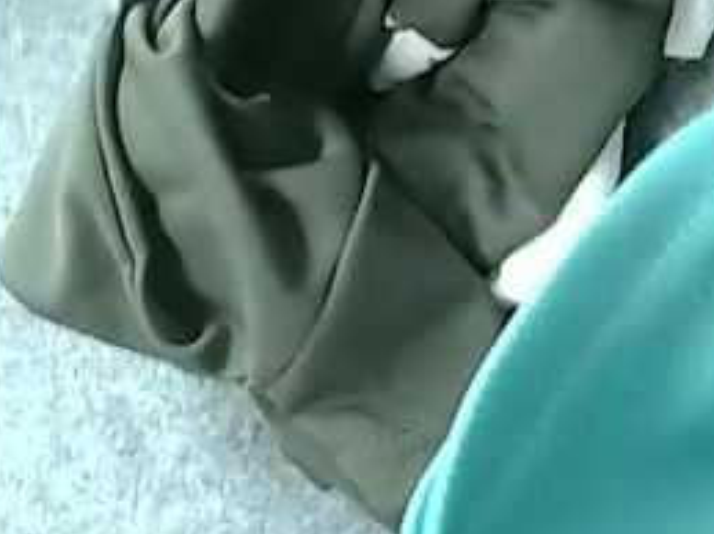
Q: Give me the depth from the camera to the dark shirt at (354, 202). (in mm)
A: 281 millimetres
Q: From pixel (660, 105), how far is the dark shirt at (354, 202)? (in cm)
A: 7.4 centimetres
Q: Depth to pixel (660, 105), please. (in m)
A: 0.285 metres
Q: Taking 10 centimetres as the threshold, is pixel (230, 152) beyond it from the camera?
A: yep
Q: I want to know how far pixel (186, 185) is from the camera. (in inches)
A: 11.7 inches
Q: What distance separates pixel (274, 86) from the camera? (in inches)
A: 11.9 inches
